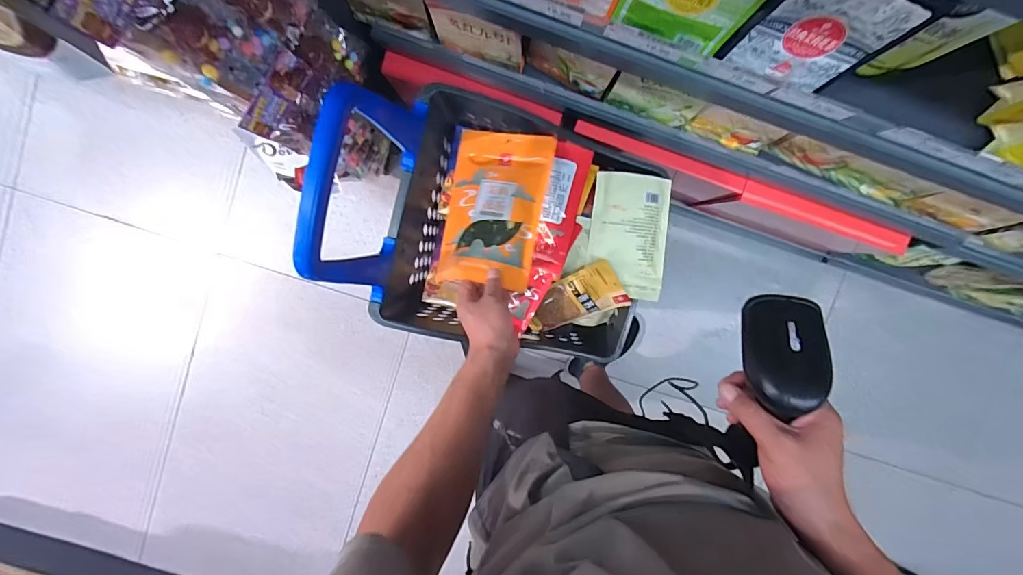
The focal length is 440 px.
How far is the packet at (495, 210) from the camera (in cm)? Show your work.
Opposite edges: (509, 134), (481, 282)
Physical span ≈ 21.6 cm
Span in the image = √((509 − 481)² + (282 − 134)²) = 151 px
Depth = focal length × physical span / span in the image = 440 × 21.6 / 151 = 62.9 cm
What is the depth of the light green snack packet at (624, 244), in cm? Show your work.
Opposite edges: (644, 174), (631, 298)
Physical span ≈ 22.4 cm
Span in the image = √((644 − 631)² + (298 − 174)²) = 125 px
Depth = focal length × physical span / span in the image = 440 × 22.4 / 125 = 78.8 cm
